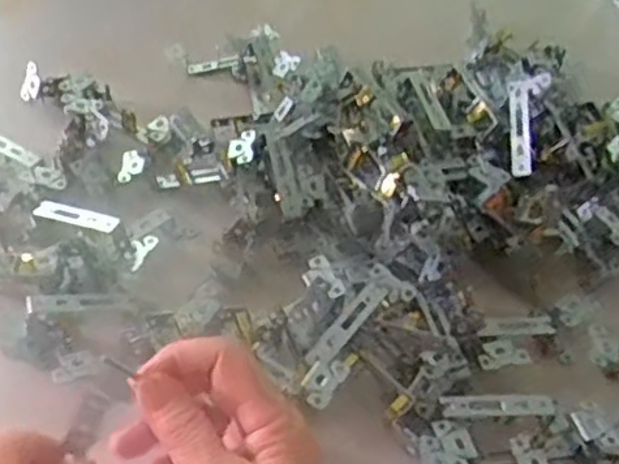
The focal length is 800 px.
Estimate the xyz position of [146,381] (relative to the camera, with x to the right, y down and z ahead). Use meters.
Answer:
(-0.077, 0.071, 0.373)

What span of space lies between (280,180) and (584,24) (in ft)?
1.539

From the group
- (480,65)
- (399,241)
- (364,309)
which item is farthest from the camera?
(480,65)

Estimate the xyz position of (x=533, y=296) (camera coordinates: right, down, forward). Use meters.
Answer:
(0.159, 0.046, 0.586)

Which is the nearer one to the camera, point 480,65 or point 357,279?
point 357,279

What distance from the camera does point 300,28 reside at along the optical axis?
757mm

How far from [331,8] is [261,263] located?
0.977ft

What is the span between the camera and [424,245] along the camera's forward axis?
1.790 ft

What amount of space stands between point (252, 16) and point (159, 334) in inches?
16.50

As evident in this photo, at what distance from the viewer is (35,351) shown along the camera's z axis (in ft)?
1.652

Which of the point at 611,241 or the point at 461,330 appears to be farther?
the point at 611,241

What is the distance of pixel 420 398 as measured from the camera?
49.4 cm

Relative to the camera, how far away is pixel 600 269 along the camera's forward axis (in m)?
0.598

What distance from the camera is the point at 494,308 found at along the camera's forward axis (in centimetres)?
57.9

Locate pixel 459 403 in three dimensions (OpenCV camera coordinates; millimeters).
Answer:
(90, 103, 493)

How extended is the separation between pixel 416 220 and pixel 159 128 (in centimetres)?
21.5

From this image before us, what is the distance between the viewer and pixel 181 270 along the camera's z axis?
21.91 inches

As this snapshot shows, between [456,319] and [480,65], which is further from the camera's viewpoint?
[480,65]

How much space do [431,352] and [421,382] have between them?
0.069 ft

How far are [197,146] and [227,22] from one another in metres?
0.243

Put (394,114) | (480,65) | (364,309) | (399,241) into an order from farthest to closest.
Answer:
(480,65)
(394,114)
(399,241)
(364,309)

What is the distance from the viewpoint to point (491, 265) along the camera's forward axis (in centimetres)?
59.3

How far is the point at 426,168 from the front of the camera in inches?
23.70
